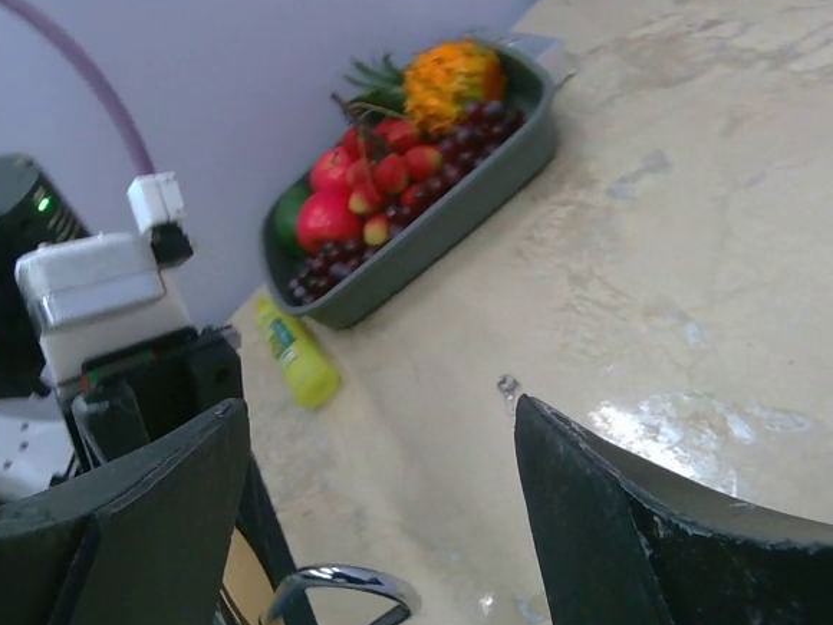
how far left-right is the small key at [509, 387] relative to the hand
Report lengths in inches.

right by 3.9 in

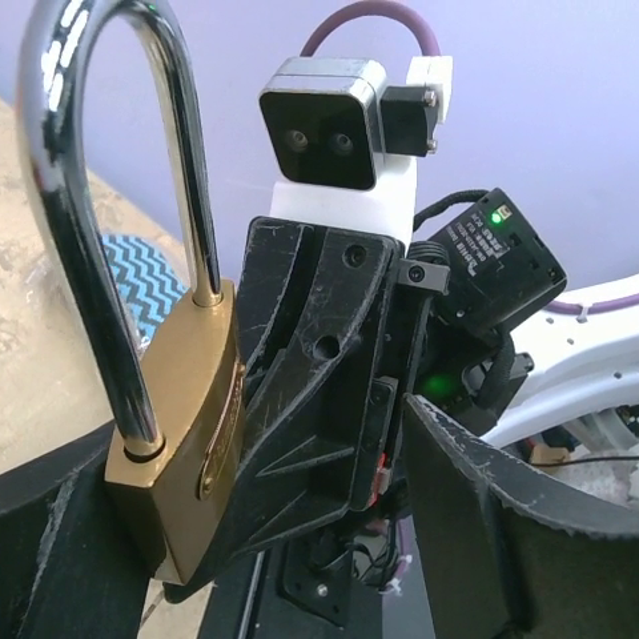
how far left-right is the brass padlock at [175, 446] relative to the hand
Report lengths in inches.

left by 0.7 in

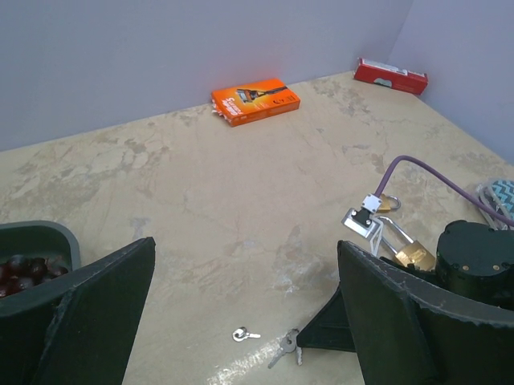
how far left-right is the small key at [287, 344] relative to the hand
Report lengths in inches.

right by 1.6 in

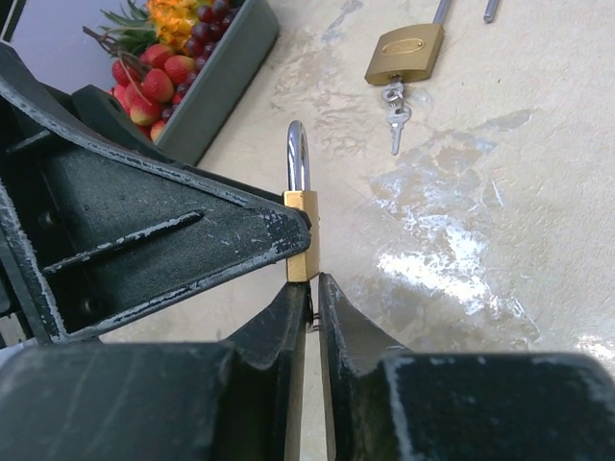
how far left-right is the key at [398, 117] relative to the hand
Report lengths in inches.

right by 2.6 in

